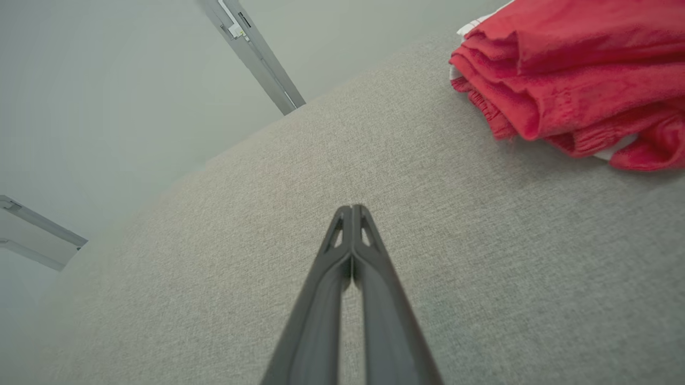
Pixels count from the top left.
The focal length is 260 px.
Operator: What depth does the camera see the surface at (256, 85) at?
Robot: 68.5 cm
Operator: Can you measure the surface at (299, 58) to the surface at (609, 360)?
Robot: 71.9 cm
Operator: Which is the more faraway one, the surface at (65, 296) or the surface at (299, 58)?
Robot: the surface at (299, 58)
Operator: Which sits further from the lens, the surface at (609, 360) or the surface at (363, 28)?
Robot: the surface at (363, 28)
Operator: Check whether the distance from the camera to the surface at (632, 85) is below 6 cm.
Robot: no
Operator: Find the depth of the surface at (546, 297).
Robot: 12.1 cm
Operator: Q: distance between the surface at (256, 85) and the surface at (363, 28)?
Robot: 30.2 cm
